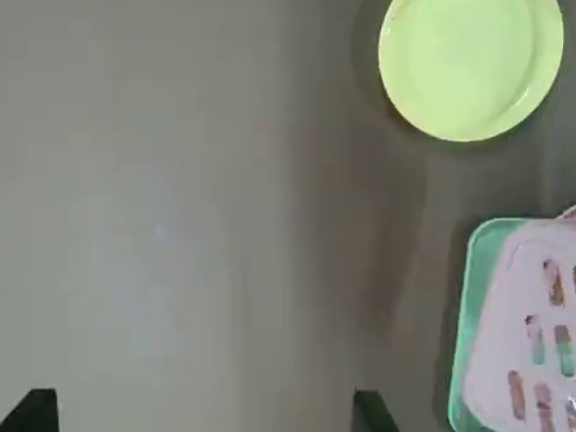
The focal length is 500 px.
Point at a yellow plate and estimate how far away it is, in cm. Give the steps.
Position in the image: (472, 29)
Endpoints: (379, 45), (562, 45)
Apparent span = 562 − 379 = 183 px
True span ≈ 18.6 cm
Depth = focal length × true span ÷ apparent span = 500 × 18.6 ÷ 183 = 50.8 cm
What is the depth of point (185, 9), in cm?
51.7
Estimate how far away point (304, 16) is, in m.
0.516
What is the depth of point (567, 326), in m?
0.376
